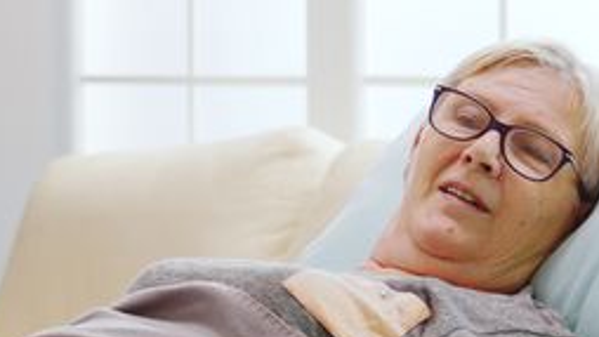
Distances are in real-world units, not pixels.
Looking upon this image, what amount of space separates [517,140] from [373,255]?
196mm

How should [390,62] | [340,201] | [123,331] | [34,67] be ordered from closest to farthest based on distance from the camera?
[123,331] < [340,201] < [390,62] < [34,67]

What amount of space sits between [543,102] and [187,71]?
78.1 inches

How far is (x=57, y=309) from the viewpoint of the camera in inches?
138

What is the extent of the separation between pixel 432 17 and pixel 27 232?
0.75 meters

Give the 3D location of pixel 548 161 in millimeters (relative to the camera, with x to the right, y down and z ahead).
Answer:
(246, -7, 2190)

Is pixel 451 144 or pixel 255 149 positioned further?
pixel 255 149

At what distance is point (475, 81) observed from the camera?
223 centimetres

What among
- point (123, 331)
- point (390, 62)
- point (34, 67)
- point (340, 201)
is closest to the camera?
point (123, 331)

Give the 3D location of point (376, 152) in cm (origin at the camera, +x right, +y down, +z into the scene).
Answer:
(11, -2, 314)

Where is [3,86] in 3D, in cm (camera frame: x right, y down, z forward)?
(-59, -16, 441)

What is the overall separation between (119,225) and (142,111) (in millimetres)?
799

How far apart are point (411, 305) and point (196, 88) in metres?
2.11

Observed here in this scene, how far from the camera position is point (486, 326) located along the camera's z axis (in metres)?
2.02

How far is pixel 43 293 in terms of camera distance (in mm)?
3525

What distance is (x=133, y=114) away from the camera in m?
4.25

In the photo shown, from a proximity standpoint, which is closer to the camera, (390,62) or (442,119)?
(442,119)

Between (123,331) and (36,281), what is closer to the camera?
(123,331)

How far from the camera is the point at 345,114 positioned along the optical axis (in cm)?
372

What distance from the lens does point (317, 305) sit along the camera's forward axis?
200 cm

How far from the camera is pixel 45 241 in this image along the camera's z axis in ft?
11.7

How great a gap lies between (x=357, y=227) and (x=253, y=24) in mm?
1582

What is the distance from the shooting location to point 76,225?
351 centimetres
